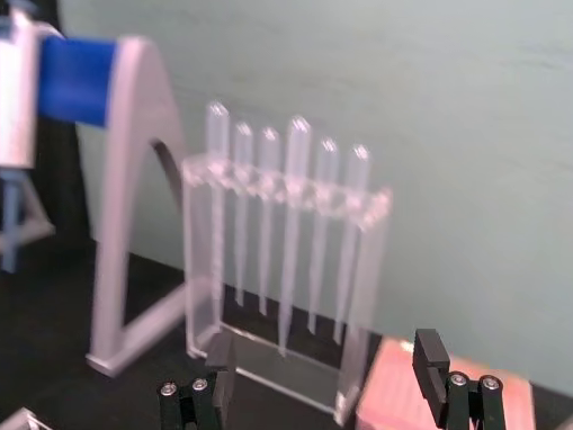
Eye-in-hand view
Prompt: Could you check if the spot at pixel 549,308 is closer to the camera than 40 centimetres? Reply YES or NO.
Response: NO.

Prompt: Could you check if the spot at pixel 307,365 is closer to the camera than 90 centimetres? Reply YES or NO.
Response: YES.

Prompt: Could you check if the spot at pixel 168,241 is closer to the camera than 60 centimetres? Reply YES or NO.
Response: NO.

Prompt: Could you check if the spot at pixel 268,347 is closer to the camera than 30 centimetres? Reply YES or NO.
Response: NO.

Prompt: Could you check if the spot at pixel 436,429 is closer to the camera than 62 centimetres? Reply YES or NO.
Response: YES.

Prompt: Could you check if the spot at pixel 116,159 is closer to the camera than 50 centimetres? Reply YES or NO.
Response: YES.

